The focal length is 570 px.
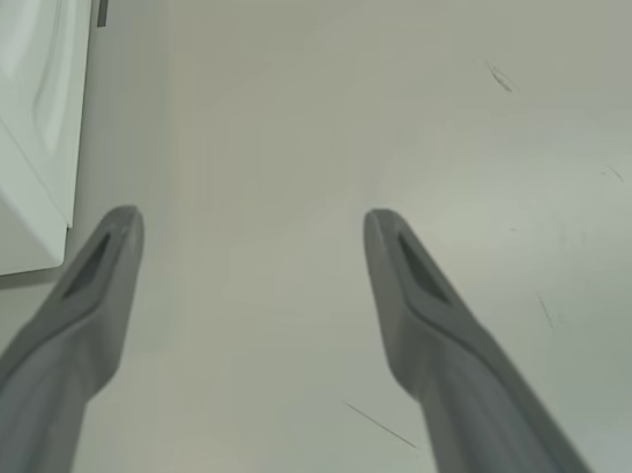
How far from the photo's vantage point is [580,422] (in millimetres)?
462

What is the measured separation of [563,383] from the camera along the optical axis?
47.7cm

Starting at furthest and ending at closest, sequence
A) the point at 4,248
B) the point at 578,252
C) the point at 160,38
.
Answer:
the point at 160,38 > the point at 578,252 > the point at 4,248

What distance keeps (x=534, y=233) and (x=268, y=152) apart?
0.259 meters

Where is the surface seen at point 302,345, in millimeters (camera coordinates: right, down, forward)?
(-14, 89, 484)

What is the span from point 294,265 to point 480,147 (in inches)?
9.04

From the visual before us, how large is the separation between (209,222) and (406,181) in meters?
0.195

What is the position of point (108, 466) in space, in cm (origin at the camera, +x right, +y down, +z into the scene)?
(-15.8, 17.5, 43.0)

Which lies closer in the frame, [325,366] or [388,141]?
[325,366]

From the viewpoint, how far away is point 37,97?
458 millimetres

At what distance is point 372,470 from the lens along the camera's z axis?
0.439 m

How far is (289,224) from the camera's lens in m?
0.542

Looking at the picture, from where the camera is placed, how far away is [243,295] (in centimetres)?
50.3

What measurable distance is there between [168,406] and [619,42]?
24.54 inches

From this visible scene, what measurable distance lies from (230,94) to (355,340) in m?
0.310

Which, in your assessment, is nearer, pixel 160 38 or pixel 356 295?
pixel 356 295

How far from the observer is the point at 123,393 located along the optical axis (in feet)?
1.500

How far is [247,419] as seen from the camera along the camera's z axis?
0.453 meters

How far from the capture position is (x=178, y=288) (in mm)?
504

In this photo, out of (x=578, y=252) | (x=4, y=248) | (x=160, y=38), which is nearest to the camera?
(x=4, y=248)

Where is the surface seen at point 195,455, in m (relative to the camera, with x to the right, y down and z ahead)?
(-0.092, 0.164, 0.438)

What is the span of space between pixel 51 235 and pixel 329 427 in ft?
0.892
